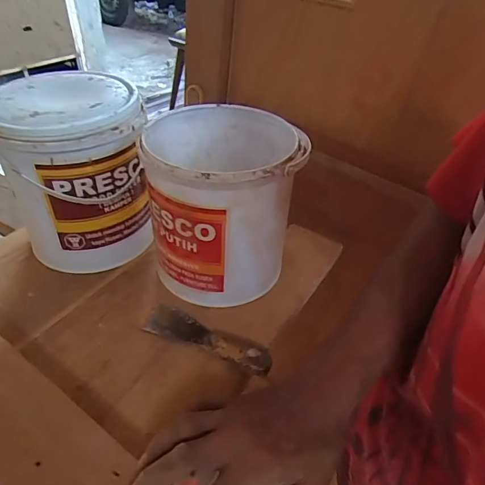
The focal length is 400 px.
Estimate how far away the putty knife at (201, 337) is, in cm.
45.2
